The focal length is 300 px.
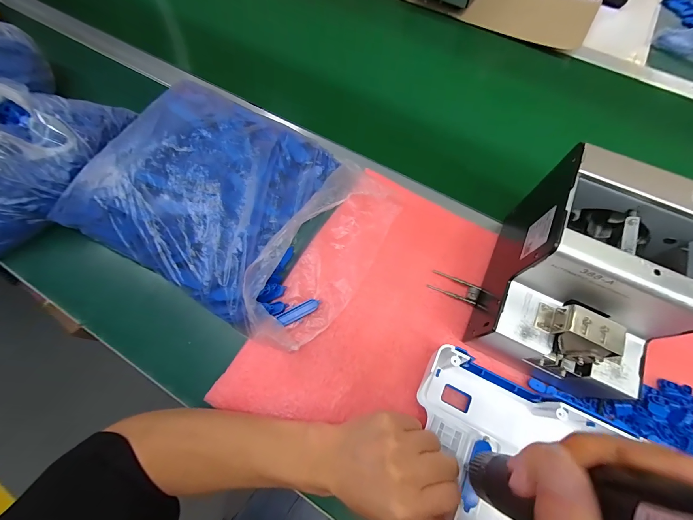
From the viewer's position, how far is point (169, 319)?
740 mm

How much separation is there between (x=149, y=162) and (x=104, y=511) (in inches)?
13.78

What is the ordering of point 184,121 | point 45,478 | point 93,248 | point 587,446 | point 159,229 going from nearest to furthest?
1. point 587,446
2. point 45,478
3. point 159,229
4. point 184,121
5. point 93,248

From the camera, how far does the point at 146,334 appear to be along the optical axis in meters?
0.715

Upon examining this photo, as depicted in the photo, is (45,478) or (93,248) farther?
(93,248)

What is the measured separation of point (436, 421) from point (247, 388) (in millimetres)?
193

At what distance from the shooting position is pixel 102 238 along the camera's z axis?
0.352 m

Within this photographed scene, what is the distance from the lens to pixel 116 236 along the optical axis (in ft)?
1.130

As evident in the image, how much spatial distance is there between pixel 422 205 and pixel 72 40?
681 millimetres

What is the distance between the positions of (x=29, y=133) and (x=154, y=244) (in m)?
0.213

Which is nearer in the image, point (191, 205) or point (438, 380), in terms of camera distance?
point (438, 380)

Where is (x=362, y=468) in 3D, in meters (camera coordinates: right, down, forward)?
(0.013, 0.161, 0.229)

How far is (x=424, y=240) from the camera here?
373mm

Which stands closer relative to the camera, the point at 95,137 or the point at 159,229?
the point at 159,229

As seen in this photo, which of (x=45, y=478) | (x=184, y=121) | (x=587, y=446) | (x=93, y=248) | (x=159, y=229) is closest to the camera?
(x=587, y=446)

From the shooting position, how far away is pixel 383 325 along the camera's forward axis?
1.105ft

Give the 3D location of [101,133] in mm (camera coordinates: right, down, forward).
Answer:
(-333, -172, 404)

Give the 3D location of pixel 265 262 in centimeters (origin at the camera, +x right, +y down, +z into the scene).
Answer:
(-9.2, 0.3, 33.7)

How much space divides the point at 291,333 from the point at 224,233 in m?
0.136

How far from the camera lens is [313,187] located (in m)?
0.389

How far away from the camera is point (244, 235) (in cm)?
32.2

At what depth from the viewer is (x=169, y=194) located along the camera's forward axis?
0.345 m

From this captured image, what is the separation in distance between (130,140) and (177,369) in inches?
25.55
